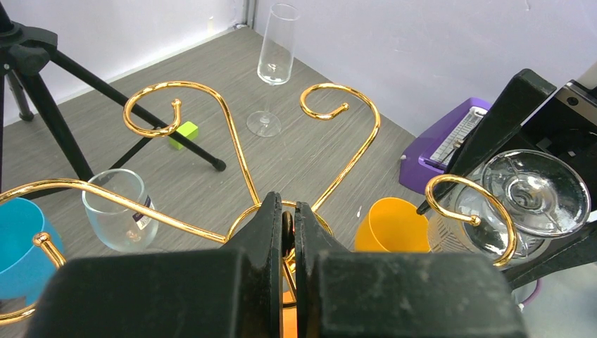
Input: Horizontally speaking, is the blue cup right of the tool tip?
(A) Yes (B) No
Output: B
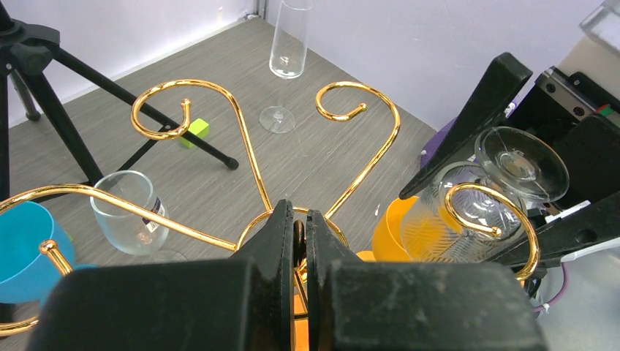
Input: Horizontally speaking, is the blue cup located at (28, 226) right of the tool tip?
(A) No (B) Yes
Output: A
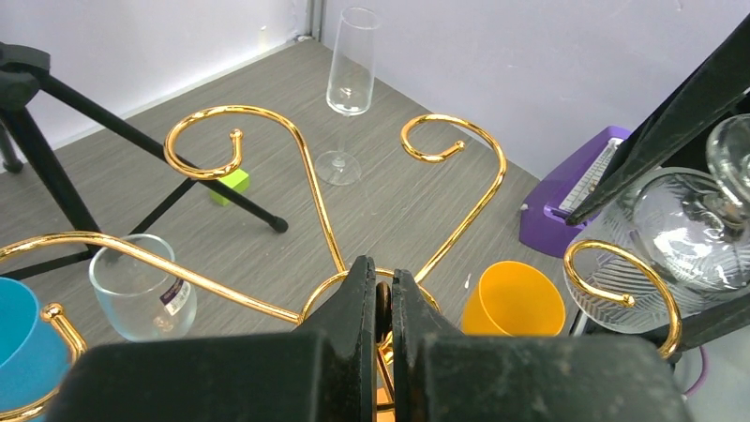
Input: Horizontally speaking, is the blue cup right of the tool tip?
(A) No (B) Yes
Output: A
